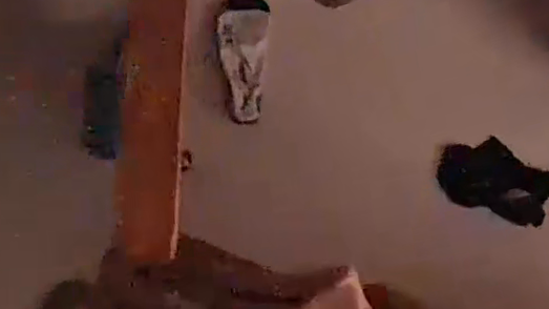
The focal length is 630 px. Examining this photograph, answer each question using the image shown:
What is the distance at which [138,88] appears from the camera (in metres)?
0.842

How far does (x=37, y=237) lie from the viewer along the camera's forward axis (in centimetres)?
72.8

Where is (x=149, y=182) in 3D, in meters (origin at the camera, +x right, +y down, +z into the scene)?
(-0.174, 0.038, 0.875)

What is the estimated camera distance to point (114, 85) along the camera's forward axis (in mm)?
824

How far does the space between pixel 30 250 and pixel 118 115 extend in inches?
8.36

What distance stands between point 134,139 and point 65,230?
15.8 cm

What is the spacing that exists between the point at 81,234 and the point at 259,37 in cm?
38.9

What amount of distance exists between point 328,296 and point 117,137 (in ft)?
1.579

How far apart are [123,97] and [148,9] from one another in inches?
4.74

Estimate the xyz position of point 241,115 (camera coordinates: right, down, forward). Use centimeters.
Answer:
(-5.0, -5.9, 94.2)

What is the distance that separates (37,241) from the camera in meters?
0.727

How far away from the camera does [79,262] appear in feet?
2.493

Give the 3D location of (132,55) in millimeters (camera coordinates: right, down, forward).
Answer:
(-190, -133, 831)

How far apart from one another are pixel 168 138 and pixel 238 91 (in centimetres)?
14.2

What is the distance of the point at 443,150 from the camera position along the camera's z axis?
106.1cm

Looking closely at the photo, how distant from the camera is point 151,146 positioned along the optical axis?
86.3 centimetres

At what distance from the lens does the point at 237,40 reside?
94.2 cm

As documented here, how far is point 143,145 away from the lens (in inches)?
33.60
